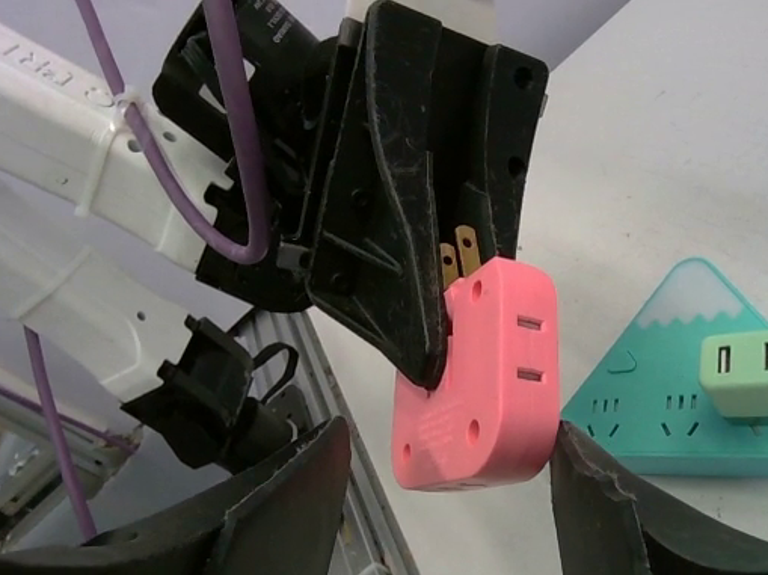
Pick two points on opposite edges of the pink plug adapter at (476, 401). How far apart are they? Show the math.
True span ≈ 5.3 cm
Edge pixels: (476, 272), (476, 486)
Span in the image = 486 − 272 = 214 px
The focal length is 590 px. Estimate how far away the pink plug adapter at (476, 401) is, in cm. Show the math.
Depth = focal length × true span ÷ span in the image = 590 × 5.3 ÷ 214 = 14.6 cm
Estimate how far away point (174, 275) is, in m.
0.710
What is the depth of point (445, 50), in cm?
19.2
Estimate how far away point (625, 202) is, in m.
0.480
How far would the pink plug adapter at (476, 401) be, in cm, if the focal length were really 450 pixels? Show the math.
Depth = focal length × true span ÷ span in the image = 450 × 5.3 ÷ 214 = 11.1 cm
